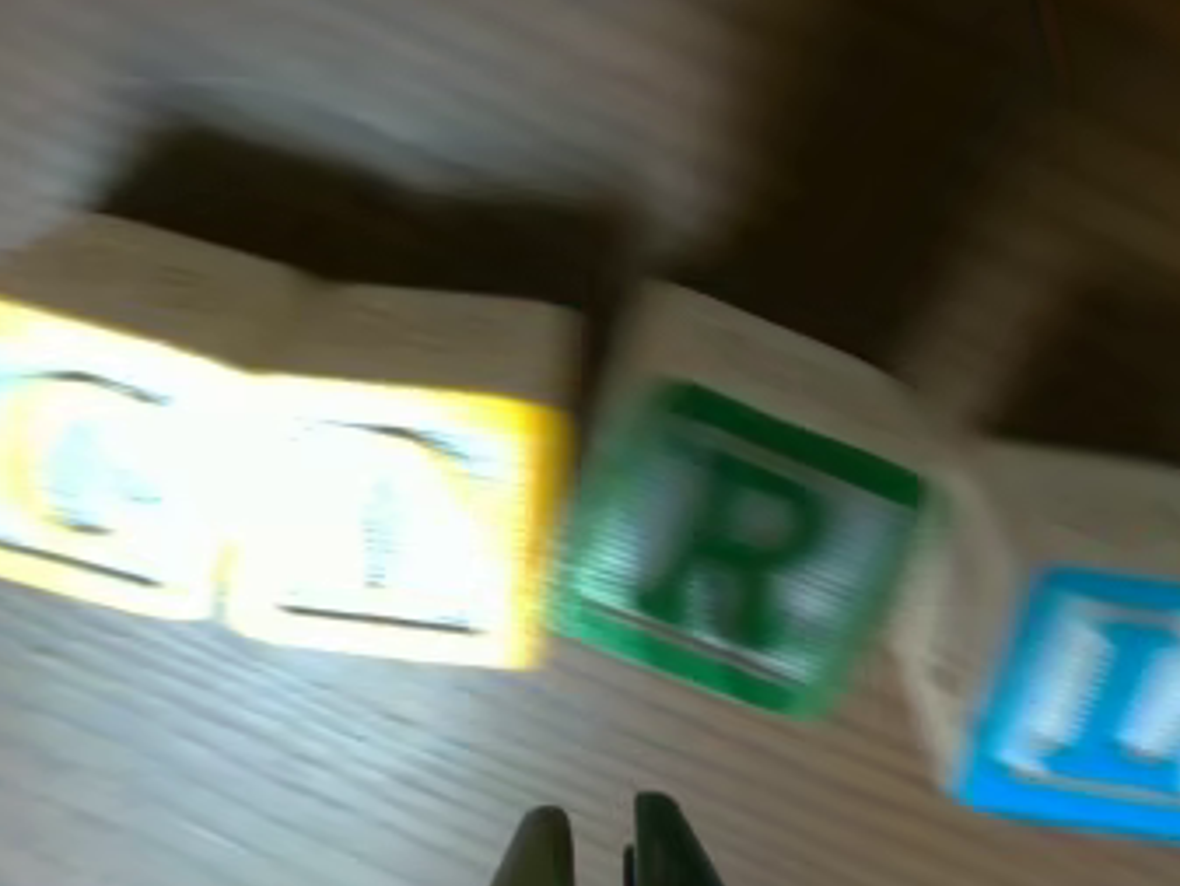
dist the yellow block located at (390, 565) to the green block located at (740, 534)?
Around 3.4 cm
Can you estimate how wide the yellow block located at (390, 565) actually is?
Around 2.8 cm
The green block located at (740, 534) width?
Around 3.2 cm
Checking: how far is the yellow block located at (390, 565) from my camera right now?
Around 10.9 cm
